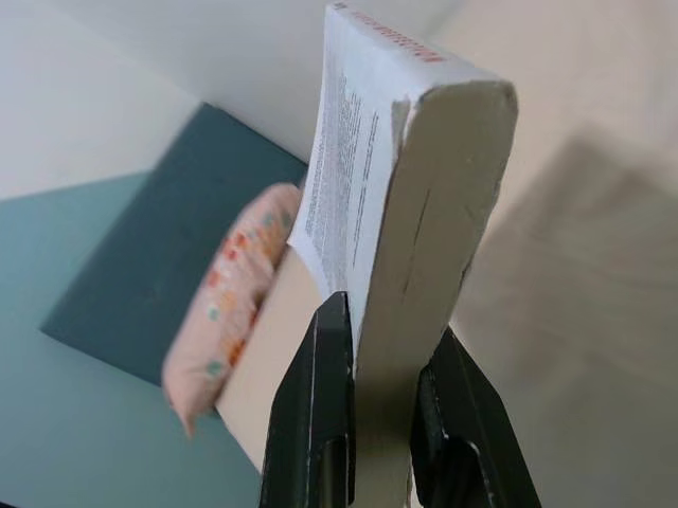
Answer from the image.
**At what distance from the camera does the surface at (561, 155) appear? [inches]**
9.7 inches.

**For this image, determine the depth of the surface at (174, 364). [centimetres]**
99.4 centimetres.

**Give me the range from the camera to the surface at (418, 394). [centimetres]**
7.1 centimetres.

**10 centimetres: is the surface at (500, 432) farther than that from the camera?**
No.

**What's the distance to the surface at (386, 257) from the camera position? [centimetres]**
6.2 centimetres.

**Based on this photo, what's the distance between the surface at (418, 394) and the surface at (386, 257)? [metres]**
0.025 metres.

